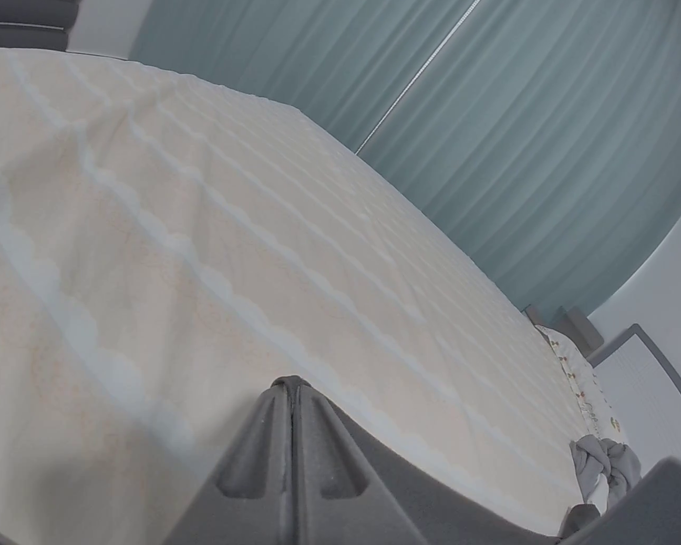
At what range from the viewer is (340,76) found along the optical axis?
43.14 inches

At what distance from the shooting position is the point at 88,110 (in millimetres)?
148

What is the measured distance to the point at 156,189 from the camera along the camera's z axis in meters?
0.156

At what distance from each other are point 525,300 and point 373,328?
161.2 cm

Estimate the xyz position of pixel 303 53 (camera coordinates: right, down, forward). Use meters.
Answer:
(-0.137, -1.043, 1.059)

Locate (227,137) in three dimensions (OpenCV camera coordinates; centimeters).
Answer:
(-14.1, -17.2, 30.2)

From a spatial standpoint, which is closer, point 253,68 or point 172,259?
point 172,259

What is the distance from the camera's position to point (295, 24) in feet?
3.261

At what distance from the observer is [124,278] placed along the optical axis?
4.10 inches

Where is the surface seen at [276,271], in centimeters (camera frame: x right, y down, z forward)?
(-4.5, -0.1, 19.1)

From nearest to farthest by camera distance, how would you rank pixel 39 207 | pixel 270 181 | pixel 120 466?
pixel 120 466, pixel 39 207, pixel 270 181

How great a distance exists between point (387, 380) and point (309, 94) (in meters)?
1.346

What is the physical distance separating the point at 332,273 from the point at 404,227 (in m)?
0.388

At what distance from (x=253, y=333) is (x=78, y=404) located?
0.090 m

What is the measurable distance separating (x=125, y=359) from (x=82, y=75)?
13.22 inches

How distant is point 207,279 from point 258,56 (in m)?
1.474

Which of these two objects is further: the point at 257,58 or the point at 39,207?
the point at 257,58

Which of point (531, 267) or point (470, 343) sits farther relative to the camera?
point (531, 267)

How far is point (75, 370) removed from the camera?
2.65 inches

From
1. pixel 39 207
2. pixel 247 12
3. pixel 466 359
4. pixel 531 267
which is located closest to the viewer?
pixel 39 207

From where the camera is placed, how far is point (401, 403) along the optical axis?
187mm

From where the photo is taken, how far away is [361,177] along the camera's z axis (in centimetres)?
69.8

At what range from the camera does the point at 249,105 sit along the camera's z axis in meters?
0.516
